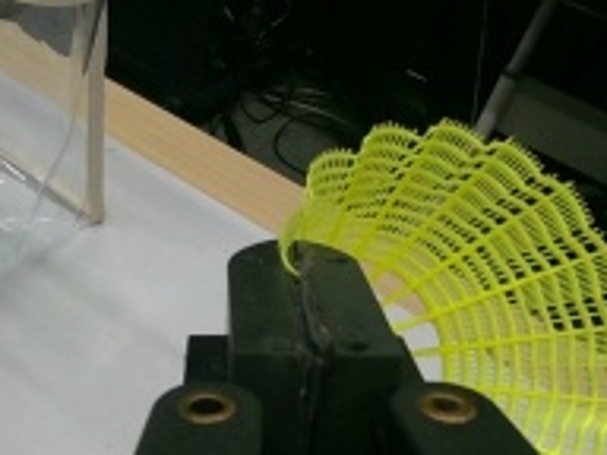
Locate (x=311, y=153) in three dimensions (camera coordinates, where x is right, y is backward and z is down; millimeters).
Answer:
(16, -1827, -193)

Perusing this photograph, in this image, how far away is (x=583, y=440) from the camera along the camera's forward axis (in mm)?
132

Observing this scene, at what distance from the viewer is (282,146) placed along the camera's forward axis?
71.59 inches

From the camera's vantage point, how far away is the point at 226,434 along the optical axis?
0.217 feet

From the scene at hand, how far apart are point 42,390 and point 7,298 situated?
6.4cm

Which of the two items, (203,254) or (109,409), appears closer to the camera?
(109,409)

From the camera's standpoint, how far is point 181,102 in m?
1.759

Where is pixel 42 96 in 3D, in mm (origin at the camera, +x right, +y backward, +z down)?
(-200, -511, -100)

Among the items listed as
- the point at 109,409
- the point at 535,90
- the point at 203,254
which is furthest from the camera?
the point at 535,90

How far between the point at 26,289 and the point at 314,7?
5.888ft

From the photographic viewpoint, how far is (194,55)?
5.587ft

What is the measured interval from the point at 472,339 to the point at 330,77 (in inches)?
78.30

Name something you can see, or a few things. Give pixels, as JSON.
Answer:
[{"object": "yellow birdie", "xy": [491, 273]}]

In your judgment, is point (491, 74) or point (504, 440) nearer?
point (504, 440)

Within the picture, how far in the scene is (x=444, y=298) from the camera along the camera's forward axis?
159 millimetres

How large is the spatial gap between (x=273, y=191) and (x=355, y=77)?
1.556 meters

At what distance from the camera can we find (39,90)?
0.515 meters

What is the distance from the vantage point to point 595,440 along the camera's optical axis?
129 mm
